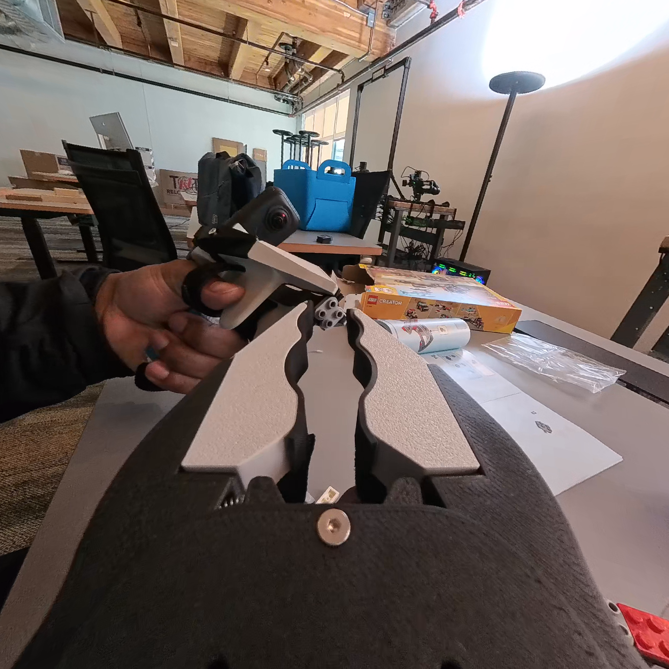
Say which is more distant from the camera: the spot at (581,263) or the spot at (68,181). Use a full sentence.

Of the spot at (581,263) and the spot at (68,181), the one farther from the camera is the spot at (68,181).

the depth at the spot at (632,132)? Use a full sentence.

The spot at (632,132) lies at roughly 1.90 m from the camera.

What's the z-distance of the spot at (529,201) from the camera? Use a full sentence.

The distance between the lens and the spot at (529,201) is 2.52 m.

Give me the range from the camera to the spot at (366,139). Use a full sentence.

From the lens, the spot at (366,139) is about 4.57 m away.

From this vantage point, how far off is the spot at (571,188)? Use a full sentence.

The z-distance from the camera to the spot at (571,188) is 2.23 m.

